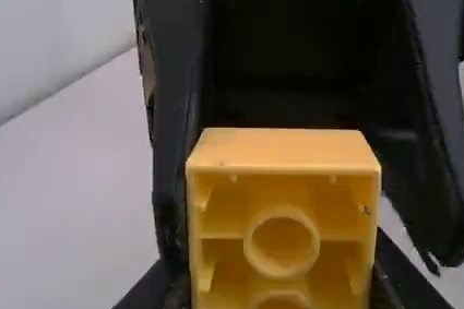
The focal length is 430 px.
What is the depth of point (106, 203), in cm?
42.2
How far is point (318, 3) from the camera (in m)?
0.134
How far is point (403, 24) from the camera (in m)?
0.107
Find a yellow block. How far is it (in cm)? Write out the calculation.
Pixel: (283, 201)
Opposite edges: (189, 238), (375, 238)
Size in pixels = 375 - 189 = 186 px
Physical size ~ 3.1 cm
Distance = focal length * physical size / size in pixels = 430 * 3.1 / 186 = 7.2 cm
